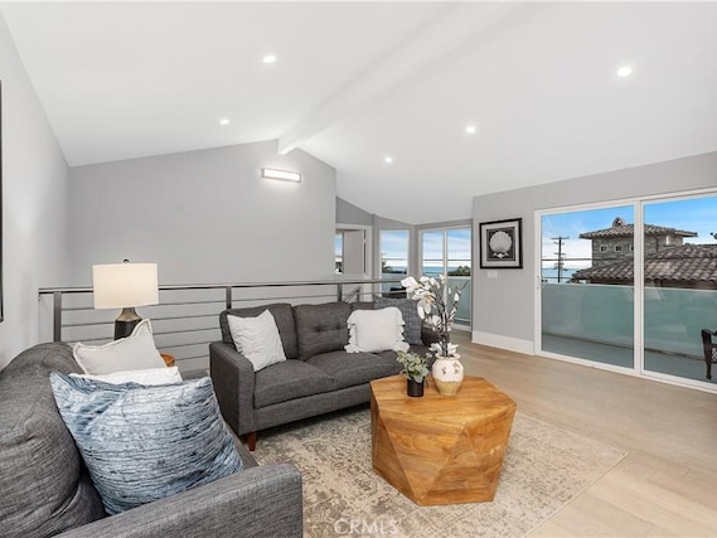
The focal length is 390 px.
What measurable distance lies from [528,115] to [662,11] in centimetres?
135

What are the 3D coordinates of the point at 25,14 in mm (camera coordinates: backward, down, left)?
(-1779, -1111, 1448)

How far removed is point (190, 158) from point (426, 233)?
14.0ft

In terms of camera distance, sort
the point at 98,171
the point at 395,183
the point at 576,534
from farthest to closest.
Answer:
the point at 395,183 → the point at 98,171 → the point at 576,534

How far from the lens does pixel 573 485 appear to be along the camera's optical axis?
2078 mm

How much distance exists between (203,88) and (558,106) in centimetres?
294

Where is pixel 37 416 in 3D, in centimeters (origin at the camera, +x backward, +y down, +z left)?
(-104, 38, 82)

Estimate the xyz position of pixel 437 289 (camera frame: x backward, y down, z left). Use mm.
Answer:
(-2375, 123, -488)

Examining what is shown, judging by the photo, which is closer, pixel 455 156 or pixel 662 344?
pixel 662 344

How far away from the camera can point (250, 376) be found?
99.1 inches

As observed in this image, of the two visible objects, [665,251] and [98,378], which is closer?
[98,378]

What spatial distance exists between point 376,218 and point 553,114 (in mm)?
4477

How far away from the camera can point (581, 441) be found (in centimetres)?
257

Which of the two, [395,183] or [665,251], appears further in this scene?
[395,183]

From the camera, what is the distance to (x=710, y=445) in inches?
98.5

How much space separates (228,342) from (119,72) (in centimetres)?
192

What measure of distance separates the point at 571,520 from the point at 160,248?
4.59 metres

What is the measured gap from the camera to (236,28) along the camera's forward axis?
229 centimetres

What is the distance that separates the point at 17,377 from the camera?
139 centimetres

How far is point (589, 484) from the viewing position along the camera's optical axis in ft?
6.86

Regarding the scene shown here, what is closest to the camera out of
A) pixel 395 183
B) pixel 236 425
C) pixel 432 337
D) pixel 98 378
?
pixel 98 378

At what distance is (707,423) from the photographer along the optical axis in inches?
111

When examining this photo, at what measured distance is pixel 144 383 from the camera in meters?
1.44
